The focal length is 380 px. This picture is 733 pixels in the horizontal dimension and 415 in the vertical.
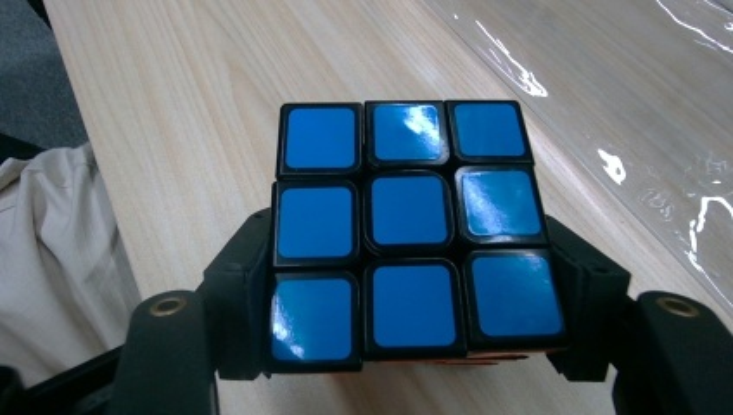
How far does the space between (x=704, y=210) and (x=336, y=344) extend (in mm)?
145

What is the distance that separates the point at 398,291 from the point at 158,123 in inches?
5.45

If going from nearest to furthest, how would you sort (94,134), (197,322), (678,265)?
(197,322), (678,265), (94,134)

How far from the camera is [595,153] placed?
0.145 meters

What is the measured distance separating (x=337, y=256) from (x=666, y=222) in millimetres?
126

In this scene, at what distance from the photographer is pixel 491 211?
0.263ft

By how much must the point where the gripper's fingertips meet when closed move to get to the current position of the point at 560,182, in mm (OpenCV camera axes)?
(65, -16, 29)

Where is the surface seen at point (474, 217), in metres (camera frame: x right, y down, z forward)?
(0.023, 0.002, 0.080)

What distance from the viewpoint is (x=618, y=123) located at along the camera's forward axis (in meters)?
0.150

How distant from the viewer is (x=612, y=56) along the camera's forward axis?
16.4cm

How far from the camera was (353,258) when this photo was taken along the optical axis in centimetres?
7.6

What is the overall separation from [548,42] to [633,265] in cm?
10.4

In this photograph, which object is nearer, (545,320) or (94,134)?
(545,320)

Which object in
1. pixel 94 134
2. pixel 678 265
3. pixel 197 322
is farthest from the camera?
pixel 94 134

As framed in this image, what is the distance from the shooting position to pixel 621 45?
0.167 meters

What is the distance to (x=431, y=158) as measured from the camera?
0.279 ft

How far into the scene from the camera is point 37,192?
7.99 inches

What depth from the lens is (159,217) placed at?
5.58 inches

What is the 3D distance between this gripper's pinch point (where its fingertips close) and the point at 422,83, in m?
0.080

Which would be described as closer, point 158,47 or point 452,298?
point 452,298

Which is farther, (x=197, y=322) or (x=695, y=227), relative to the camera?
(x=695, y=227)

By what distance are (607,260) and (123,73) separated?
20.1cm

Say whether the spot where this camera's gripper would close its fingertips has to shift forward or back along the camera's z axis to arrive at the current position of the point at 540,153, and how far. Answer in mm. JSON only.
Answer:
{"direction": "forward", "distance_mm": 34}

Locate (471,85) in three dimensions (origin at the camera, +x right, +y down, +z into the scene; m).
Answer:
(0.045, -0.052, 0.161)

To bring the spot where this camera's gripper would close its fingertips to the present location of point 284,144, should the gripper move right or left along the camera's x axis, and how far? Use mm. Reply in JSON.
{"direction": "left", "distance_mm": 28}

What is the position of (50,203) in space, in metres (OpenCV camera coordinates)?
(-0.168, -0.002, 0.200)

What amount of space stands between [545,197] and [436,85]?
6.5cm
